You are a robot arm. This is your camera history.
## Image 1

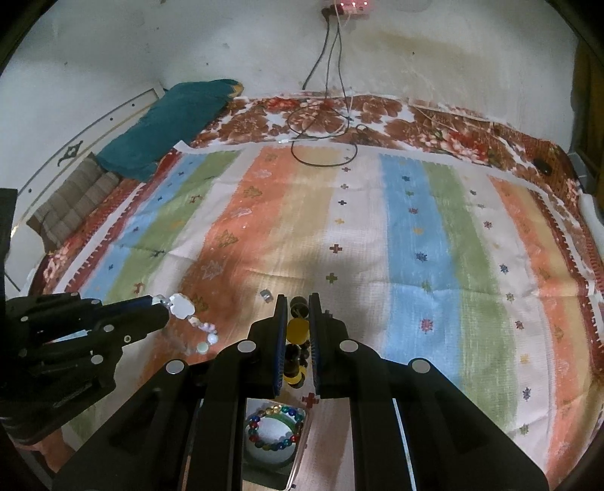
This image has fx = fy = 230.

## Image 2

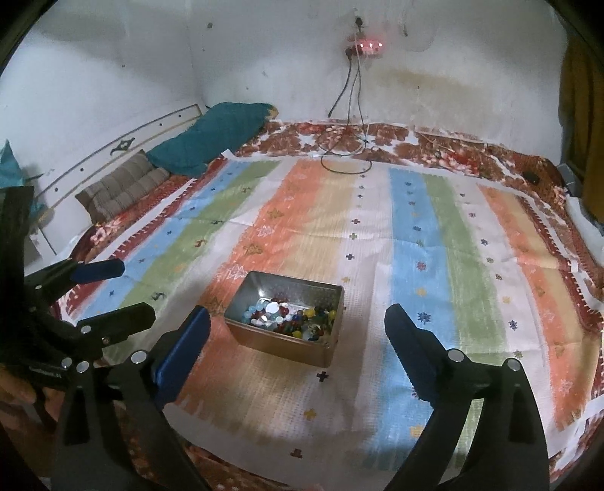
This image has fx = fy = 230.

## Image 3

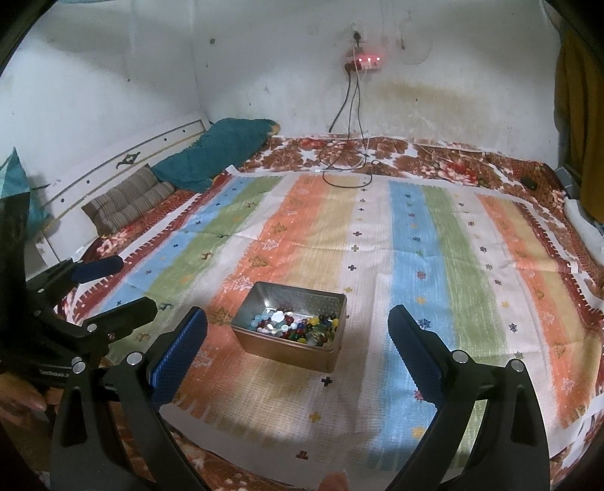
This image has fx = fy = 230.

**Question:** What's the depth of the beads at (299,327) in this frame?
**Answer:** 339mm

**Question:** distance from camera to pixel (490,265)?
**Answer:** 390mm

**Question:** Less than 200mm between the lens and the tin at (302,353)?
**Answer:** nope

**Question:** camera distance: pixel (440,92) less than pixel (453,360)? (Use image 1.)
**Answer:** nope

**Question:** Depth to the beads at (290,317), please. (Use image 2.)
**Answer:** 330mm

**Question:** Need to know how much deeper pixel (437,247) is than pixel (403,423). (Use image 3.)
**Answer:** 255mm

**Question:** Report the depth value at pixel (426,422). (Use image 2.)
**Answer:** 191mm

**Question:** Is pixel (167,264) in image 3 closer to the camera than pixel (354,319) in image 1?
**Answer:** nope

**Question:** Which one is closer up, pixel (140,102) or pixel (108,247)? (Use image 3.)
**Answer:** pixel (108,247)

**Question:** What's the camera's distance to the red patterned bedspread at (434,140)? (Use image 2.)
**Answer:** 806mm

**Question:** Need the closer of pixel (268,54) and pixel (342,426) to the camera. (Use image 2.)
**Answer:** pixel (342,426)

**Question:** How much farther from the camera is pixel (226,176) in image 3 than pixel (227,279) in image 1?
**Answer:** 539mm

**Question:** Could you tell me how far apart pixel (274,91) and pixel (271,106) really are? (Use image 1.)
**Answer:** 123mm

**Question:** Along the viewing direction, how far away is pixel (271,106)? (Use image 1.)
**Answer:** 774mm

